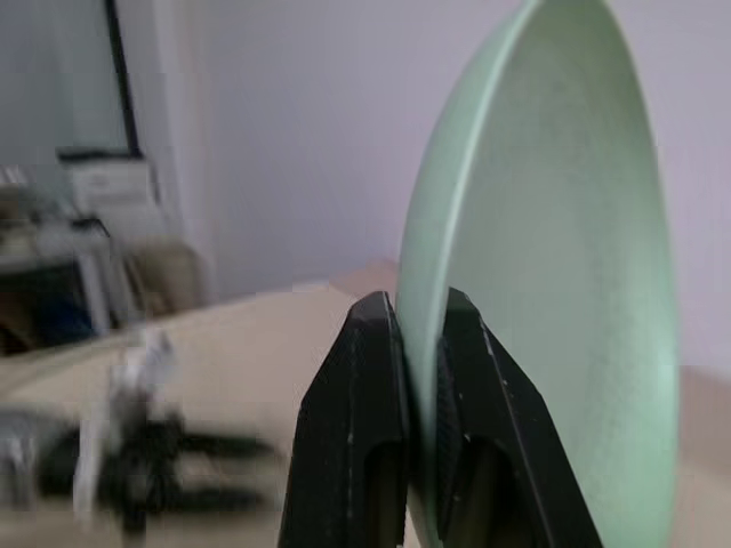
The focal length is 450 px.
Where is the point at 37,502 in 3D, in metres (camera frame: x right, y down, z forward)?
(-0.184, 0.131, 0.255)

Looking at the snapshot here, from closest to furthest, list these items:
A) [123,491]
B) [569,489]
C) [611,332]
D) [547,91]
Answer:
[569,489], [547,91], [611,332], [123,491]

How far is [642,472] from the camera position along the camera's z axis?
0.568ft

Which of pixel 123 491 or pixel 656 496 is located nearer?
pixel 656 496

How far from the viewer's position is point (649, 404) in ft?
0.60

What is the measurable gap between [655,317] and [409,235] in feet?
0.55

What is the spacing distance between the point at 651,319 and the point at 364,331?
0.567 feet

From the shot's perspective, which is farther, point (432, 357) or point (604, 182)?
point (604, 182)

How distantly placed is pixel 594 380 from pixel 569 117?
0.336 feet

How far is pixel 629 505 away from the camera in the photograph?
164 millimetres

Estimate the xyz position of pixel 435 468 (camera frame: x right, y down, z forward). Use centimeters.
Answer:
(1.1, 2.8, 6.4)

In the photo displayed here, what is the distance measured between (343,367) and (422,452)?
0.02 m

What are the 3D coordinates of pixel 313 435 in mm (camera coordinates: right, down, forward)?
(-6, 22, 60)

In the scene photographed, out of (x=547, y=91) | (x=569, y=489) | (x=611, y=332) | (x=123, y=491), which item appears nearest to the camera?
(x=569, y=489)

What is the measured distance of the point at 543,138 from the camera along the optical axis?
13.7cm

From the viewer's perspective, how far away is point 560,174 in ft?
0.49

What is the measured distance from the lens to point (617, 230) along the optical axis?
179 millimetres

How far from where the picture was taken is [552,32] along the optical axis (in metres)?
0.12

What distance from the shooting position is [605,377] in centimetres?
18.0

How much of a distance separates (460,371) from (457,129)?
37mm

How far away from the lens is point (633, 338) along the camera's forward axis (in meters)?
0.19

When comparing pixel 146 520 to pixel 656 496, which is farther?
pixel 146 520
